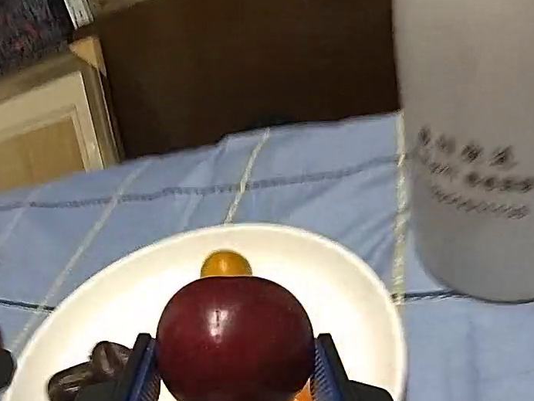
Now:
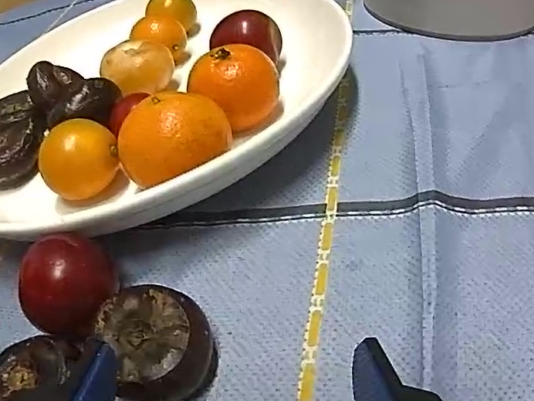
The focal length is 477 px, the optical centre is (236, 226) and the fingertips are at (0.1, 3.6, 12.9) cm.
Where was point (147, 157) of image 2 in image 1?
out of view
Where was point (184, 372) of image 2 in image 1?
out of view
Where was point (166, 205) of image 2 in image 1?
out of view
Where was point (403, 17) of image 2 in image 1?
[453, 277]
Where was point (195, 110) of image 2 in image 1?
out of view
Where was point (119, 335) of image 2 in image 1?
out of view
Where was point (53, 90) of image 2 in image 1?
[114, 371]
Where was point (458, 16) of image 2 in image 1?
[508, 282]
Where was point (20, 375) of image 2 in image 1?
out of view
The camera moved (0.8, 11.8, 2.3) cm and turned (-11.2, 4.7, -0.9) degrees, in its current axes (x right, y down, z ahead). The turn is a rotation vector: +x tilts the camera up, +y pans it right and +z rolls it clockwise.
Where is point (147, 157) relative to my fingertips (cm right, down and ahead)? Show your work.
Same point in image 1: out of view, so can't triangulate
Estimated depth ≈ 18.3 cm
Right of the camera = (x - centre x) · depth / focal length = (147 - 236) · 18.3 / 477 = -3.4 cm
Down from the camera = (y - centre y) · depth / focal length = (157 - 226) · 18.3 / 477 = -2.6 cm
Offset = (right, down, depth) - fingertips = (-3.4, -2.6, 18.3) - (0.1, 3.6, 12.9) = (-3.5, -6.2, 5.4) cm
Between the fingers? no
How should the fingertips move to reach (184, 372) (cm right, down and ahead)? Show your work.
Same point in image 1: out of view, so can't triangulate
Estimated depth ≈ 14.0 cm
Right of the camera = (x - centre x) · depth / focal length = (184 - 236) · 14.0 / 477 = -1.5 cm
Down from the camera = (y - centre y) · depth / focal length = (372 - 226) · 14.0 / 477 = 4.3 cm
Offset = (right, down, depth) - fingertips = (-1.5, 4.3, 14.0) - (0.1, 3.6, 12.9) = (-1.6, 0.7, 1.1) cm
Between the fingers? maybe
